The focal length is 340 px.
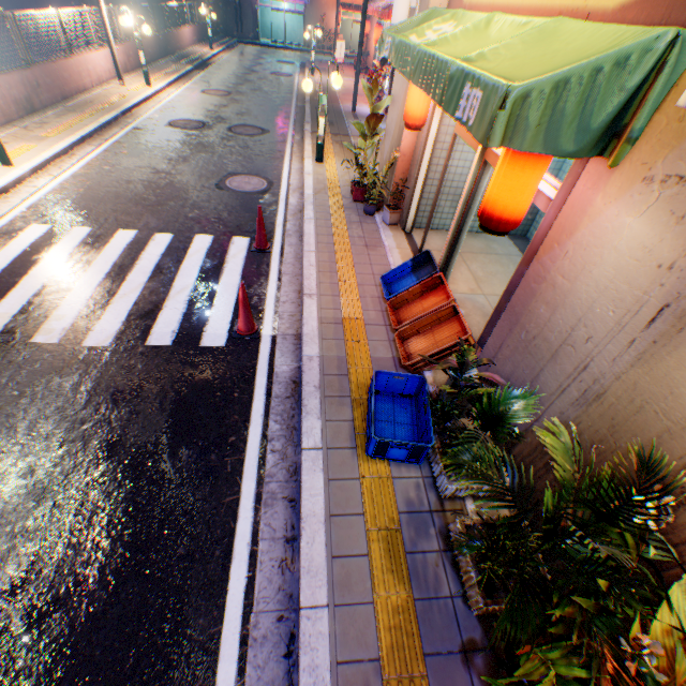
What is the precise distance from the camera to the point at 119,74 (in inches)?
551

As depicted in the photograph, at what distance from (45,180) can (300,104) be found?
12505 mm

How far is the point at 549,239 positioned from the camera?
3.13 metres

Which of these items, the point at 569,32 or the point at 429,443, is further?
the point at 429,443

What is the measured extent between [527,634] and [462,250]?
6536 mm

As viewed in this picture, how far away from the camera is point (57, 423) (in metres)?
3.83

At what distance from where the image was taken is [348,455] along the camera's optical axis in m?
3.72

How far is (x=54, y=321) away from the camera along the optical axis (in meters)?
4.91

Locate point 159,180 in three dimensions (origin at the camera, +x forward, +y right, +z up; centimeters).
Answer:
(865, -464, 409)

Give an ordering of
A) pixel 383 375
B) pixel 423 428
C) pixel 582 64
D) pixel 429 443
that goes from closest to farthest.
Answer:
pixel 582 64
pixel 429 443
pixel 423 428
pixel 383 375

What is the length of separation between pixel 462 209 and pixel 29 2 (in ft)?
124

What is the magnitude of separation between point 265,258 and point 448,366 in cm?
468

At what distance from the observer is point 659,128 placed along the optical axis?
7.17ft

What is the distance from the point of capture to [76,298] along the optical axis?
5.29m

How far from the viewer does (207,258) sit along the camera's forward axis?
6438 millimetres

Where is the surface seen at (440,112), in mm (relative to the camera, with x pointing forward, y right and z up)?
(6074, 1718, 4091)

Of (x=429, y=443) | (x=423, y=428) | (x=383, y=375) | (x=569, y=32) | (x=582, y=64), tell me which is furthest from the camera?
(x=383, y=375)

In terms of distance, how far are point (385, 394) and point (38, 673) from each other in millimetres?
3727

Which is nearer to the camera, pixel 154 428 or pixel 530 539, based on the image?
pixel 530 539

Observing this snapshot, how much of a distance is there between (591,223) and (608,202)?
182mm

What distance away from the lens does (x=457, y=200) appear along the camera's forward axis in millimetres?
7453

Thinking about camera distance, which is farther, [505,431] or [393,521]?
[393,521]

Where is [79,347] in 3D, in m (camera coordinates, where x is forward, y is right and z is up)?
(4.62, -3.54, -0.06)
